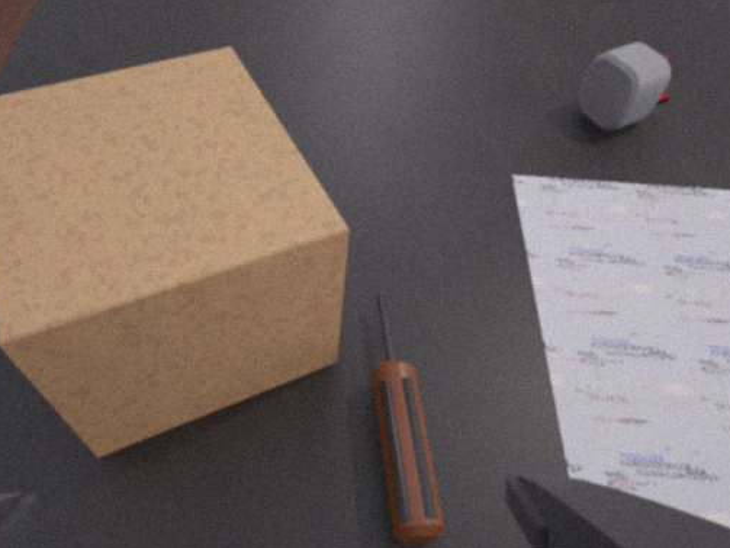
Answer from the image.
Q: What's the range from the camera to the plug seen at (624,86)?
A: 34.5 centimetres
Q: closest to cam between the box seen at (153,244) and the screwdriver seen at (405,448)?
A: the box
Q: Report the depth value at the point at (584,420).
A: 24.3 centimetres
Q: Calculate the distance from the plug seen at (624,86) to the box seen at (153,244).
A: 29.9 centimetres
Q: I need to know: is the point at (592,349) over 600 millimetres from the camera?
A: no
